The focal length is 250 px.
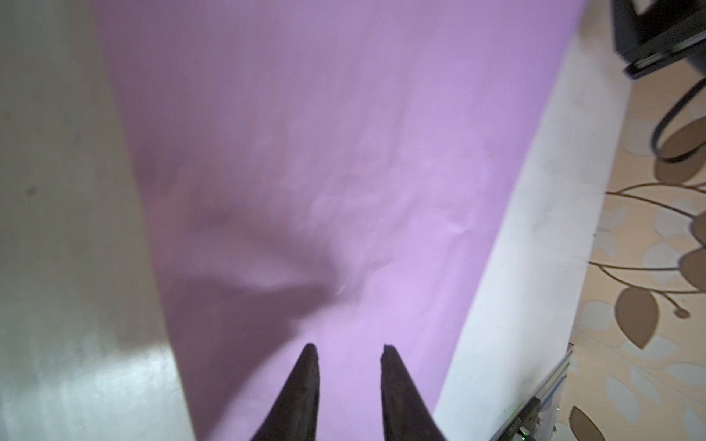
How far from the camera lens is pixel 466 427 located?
0.28 meters

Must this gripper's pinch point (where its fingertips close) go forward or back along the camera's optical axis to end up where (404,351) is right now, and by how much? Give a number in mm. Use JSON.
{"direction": "forward", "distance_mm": 67}

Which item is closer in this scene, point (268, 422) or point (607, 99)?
point (268, 422)

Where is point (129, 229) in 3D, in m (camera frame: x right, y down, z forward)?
(-0.074, 0.003, 0.082)

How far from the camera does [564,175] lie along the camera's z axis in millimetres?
314

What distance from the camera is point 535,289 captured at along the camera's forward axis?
332mm

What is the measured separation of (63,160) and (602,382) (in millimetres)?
847

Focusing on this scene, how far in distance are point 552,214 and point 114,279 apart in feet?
1.35

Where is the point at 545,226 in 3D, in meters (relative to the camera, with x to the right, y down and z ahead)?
(0.244, 0.007, 0.310)

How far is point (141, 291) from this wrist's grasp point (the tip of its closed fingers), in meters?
0.08

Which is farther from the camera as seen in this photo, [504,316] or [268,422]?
[504,316]

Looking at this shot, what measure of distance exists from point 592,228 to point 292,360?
1.892ft

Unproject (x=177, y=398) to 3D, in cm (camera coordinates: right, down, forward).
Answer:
(-7.2, 6.9, 10.1)

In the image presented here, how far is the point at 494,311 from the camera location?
0.878ft

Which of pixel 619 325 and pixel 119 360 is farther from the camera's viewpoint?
pixel 619 325

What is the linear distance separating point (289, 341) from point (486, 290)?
0.21m

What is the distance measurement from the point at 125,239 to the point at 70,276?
18 millimetres

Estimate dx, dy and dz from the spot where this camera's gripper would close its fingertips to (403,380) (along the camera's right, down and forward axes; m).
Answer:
(0.016, -0.006, -0.021)

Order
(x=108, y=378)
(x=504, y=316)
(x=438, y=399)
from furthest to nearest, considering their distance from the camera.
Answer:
(x=504, y=316)
(x=438, y=399)
(x=108, y=378)

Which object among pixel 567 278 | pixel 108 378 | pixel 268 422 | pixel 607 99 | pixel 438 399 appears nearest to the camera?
pixel 268 422

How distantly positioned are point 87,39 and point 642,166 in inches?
29.41

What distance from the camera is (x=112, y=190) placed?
78 mm

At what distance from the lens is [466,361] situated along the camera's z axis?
0.25 metres

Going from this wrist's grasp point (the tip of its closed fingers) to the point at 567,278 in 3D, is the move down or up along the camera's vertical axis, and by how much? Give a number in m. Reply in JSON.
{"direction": "down", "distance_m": 0.042}

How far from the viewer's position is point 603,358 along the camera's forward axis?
526 millimetres

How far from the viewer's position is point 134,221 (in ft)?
0.27

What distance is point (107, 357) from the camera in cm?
8.6
